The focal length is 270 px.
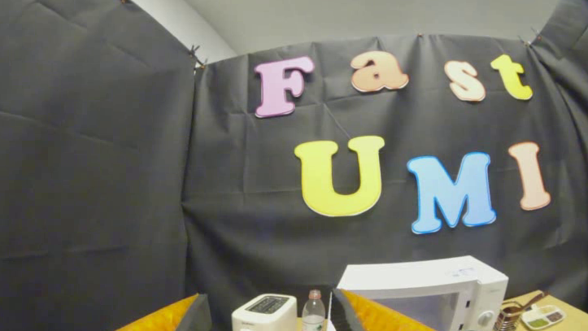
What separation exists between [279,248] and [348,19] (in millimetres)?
2579

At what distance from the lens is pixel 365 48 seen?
1.15 m

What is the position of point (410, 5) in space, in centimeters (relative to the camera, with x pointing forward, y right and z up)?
(191.6, 119.1, 180.0)

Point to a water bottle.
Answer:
[311, 321]

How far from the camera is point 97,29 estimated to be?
0.65 meters

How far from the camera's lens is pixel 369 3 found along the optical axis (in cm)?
203.8

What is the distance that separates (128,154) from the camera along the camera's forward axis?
0.81 metres

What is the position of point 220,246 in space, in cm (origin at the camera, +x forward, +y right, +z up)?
(99.8, -30.0, -38.3)

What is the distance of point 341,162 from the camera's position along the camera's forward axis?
100.2 cm

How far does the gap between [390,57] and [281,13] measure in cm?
181.5

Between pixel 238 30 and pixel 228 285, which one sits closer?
pixel 228 285

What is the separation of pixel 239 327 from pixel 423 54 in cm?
143.2

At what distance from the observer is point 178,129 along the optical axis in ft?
3.64

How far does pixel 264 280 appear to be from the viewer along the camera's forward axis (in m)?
0.93

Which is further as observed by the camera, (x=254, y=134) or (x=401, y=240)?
(x=254, y=134)

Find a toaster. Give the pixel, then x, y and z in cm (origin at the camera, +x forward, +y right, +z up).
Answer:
(263, 326), at (53.4, -6.8, -45.8)

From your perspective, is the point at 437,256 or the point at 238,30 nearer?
the point at 437,256

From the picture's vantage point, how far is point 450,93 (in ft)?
3.21

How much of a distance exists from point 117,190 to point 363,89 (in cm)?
107.5
